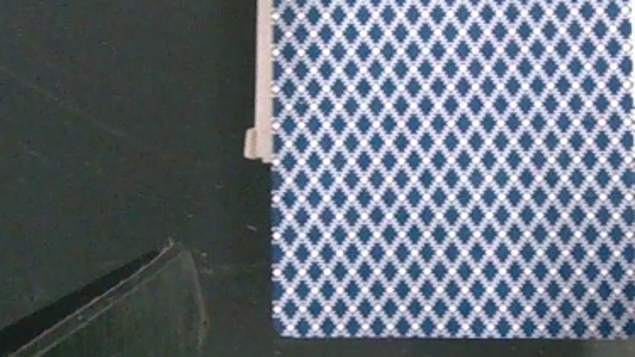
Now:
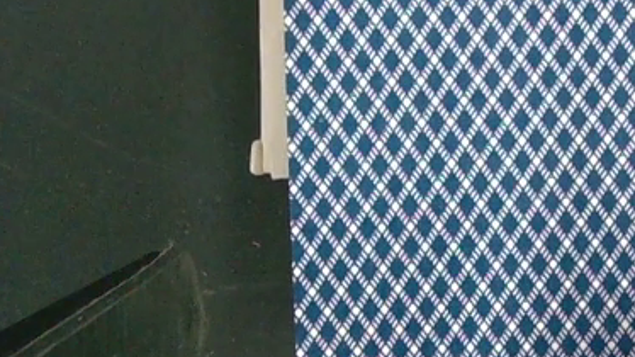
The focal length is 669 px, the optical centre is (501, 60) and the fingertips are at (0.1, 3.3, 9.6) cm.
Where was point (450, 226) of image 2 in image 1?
[412, 198]
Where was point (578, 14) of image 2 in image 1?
[525, 13]
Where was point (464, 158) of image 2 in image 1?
[425, 138]
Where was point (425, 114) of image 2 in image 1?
[392, 99]
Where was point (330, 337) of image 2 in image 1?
[304, 295]
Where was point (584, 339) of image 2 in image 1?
[529, 302]
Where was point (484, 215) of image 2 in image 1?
[441, 188]
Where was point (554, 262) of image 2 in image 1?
[503, 232]
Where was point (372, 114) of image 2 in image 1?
[346, 98]
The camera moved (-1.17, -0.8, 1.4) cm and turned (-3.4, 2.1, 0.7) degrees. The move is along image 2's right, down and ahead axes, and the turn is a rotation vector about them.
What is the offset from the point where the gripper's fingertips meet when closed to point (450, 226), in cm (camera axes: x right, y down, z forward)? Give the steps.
Same point in image 1: (412, 198)
Lens distortion: small
Corrected for the turn = (412, 198) rotated by (3.4, -2.1, -0.7) degrees = (389, 159)
Disparity in y = 159 − 226 = -67 px
Pixels from centre = 159 − 60 = 99 px
Depth = (focal length × move down − pixels from centre × move ahead) / disparity = (669 × (-0.8) − 99 × 1.4) / (-67) = (-535.2 − 138.6) / (-67) = -673.8 / (-67) = 10.1 cm
Right of the camera = (x − centre x) × depth / focal length = (450 − 501) × 10.1 / 669 = -0.8 cm
Down from the camera = (y − centre y) × depth / focal length = (226 − 60) × 10.1 / 669 = 2.5 cm
Offset = (right, down, depth) − fingertips = (-0.8, 2.5, 10.1) − (0.1, 3.3, 9.6) = (-0.9, -0.8, 0.5) cm
Between the fingers? maybe
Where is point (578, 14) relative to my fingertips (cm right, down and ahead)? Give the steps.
Same point in image 1: (525, 13)
Lens distortion: small
Corrected for the turn = (525, 13) rotated by (3.4, -2.1, -0.7) degrees = (500, -27)
Disparity in x = 500 − 578 = -78 px
Pixels from centre = 500 − 501 = -1 px
Depth = (focal length × move right − pixels from centre × move ahead) / disparity = (669 × (-1.17) − (-1) × 1.4) / (-78) = (-782.73 − (-1.4)) / (-78) = -781.33 / (-78) = 10.0 cm
Right of the camera = (x − centre x) × depth / focal length = (578 − 501) × 10.0 / 669 = 1.2 cm
Down from the camera = (y − centre y) × depth / focal length = (14 − 60) × 10.0 / 669 = -0.7 cm
Offset = (right, down, depth) − fingertips = (1.2, -0.7, 10.0) − (0.1, 3.3, 9.6) = (1.1, -4.0, 0.4) cm
Between the fingers? no
